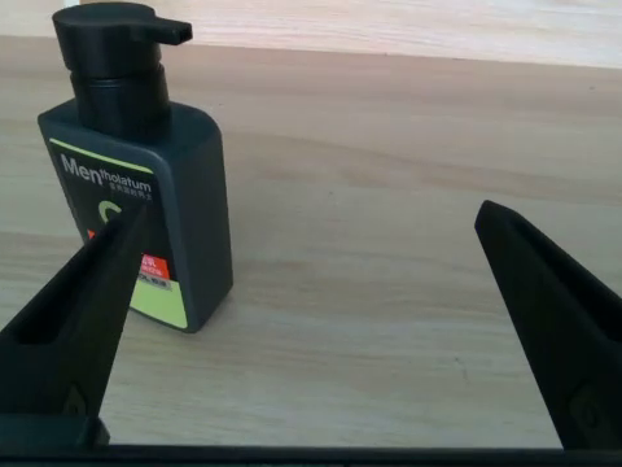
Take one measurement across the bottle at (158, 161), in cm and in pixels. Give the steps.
Actual size ≈ 7.1 cm
Edges: (62, 188), (221, 144)
Size in the image = sqrt((221 - 62)^2 + (188 - 144)^2) = 165 px
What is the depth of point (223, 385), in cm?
19.6
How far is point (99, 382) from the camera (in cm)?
8.9
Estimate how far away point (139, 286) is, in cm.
20.1
